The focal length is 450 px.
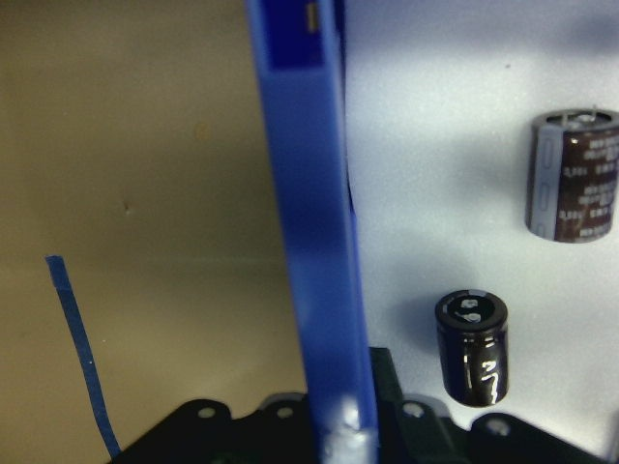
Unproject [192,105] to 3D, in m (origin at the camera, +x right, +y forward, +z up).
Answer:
(-0.056, 0.209, 0.059)

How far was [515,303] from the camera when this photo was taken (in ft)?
0.67

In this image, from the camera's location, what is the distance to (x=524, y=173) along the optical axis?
17.5 cm

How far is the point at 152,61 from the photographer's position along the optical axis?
201 millimetres

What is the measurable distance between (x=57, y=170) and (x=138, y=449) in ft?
0.58

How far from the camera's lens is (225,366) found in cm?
27.9

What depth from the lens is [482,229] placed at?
188 millimetres

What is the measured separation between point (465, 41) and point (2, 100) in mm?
211

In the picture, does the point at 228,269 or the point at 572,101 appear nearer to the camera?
the point at 572,101

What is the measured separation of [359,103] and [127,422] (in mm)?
270

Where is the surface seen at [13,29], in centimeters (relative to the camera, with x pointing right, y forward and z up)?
(-13.4, 19.9, 9.1)

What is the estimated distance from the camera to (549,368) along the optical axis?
224 mm

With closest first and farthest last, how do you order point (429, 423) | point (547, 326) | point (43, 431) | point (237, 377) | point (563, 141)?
point (429, 423)
point (563, 141)
point (547, 326)
point (237, 377)
point (43, 431)

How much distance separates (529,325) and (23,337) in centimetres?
29.3

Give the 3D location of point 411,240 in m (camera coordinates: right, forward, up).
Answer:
(0.042, 0.194, -0.003)

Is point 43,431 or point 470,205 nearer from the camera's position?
point 470,205

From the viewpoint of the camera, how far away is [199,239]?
240 millimetres

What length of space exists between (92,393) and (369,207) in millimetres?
235

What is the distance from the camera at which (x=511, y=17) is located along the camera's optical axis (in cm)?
15.7

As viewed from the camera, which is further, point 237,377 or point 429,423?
point 237,377

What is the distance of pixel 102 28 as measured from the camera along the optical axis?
0.20 m

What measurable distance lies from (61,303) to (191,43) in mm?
172

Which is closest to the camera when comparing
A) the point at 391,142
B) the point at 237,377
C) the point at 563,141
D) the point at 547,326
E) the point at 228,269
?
the point at 563,141
